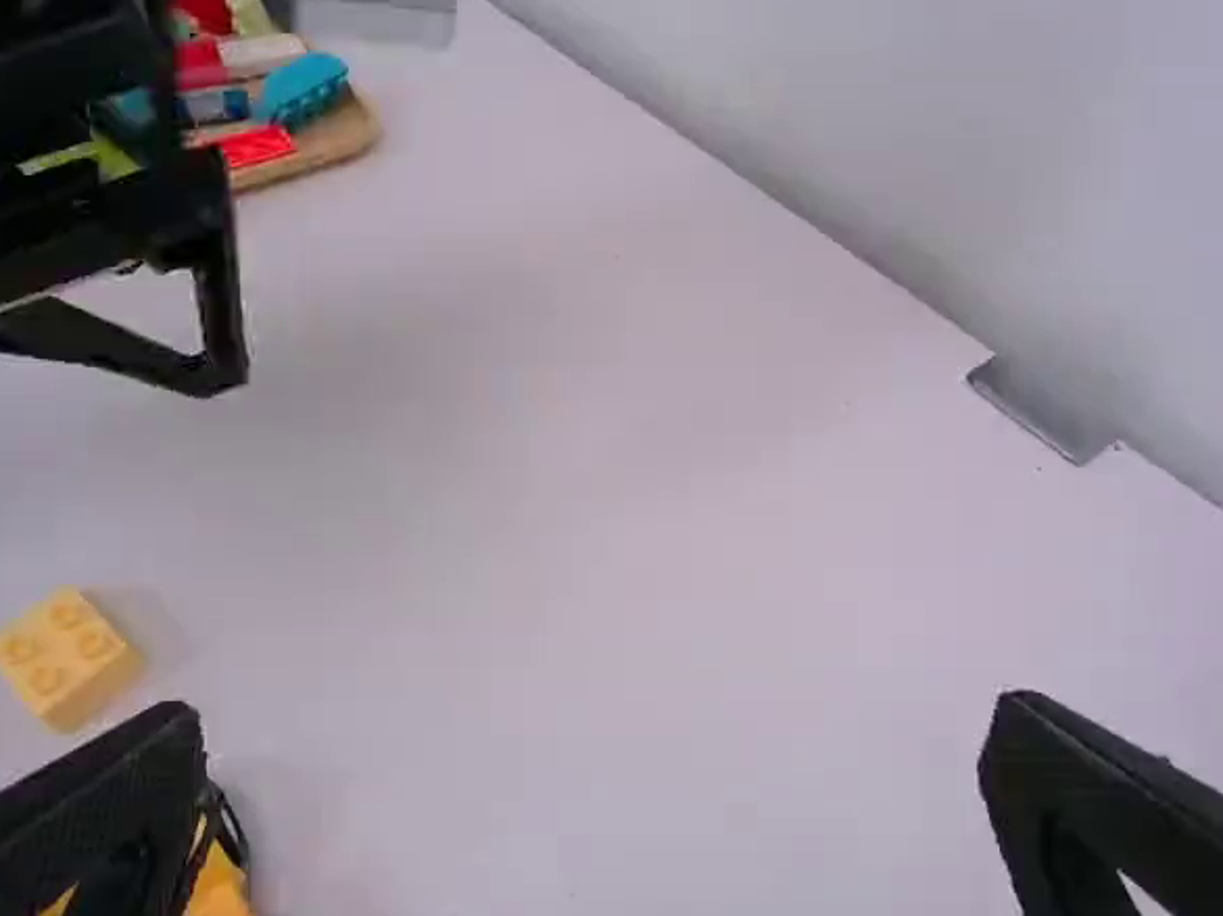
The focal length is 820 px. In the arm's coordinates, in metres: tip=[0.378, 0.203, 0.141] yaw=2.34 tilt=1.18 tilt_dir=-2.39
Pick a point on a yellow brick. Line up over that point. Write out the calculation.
Yellow brick: pixel (67, 656)
Spot straight below the gripper: below the image
Offset right in the image ≈ -0.167 m
Offset up in the image ≈ 0.086 m
Image right, in the arm's axes = (cos(yaw), sin(yaw)) = (cos(2.34), sin(2.34)) = (-0.696, 0.718)
Image up, in the arm's axes = (-sin(yaw), cos(yaw)) = (-0.718, -0.696)
Move = offset right × image right + offset up × image up = -0.167 × (-0.696, 0.718) + 0.086 × (-0.718, -0.696) = (0.054, -0.180) m
Target = tip + move = (0.378, 0.203) + (0.054, -0.180) = (0.432, 0.023) m
Distance to move = √(0.054² + (-0.180)²) = 0.188 m
Already lined up (within 0.02 m)? 0.188 ≥ 0.02, so no
